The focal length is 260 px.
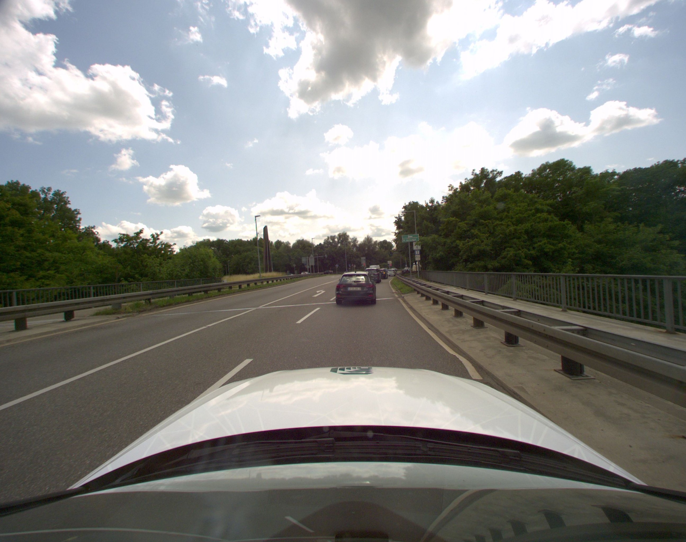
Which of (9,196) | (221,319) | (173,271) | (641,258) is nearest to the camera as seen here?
(221,319)

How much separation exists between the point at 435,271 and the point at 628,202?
1578 inches

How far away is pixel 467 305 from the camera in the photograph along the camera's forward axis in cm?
550

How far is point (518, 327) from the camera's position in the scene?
381 cm

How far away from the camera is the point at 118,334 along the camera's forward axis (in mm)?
6473

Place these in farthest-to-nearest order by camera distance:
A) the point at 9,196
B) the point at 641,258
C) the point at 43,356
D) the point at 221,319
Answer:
the point at 641,258, the point at 9,196, the point at 221,319, the point at 43,356

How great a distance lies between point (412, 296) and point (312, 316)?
633cm

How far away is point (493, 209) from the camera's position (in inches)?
999

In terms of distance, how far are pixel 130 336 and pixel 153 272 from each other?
1230 centimetres

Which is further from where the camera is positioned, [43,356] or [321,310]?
[321,310]

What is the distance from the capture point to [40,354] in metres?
4.95

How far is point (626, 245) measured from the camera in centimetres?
2326

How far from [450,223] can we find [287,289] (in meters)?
16.3

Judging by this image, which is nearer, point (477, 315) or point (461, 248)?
point (477, 315)

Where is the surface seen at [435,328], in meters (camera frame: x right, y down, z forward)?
(2.17, 1.44, 6.38)

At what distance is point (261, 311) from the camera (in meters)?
9.89

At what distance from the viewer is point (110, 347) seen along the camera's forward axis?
532 centimetres

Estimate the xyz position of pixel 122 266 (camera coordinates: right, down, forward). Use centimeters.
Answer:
(-1883, -21, 2149)

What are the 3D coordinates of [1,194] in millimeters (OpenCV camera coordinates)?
(-14907, -3182, 11048)

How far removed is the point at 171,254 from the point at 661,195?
63.2m

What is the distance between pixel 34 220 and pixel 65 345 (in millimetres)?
10672

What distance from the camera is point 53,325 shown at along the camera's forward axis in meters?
7.29

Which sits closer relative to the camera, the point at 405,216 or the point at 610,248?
the point at 610,248
